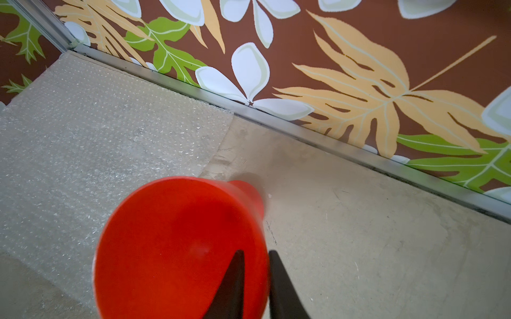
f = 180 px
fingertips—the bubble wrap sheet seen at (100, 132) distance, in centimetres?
About 35.9 centimetres from the bubble wrap sheet seen at (100, 132).

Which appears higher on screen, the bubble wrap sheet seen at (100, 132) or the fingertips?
In the camera image, the bubble wrap sheet seen at (100, 132) appears higher than the fingertips.

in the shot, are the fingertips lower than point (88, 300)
No.

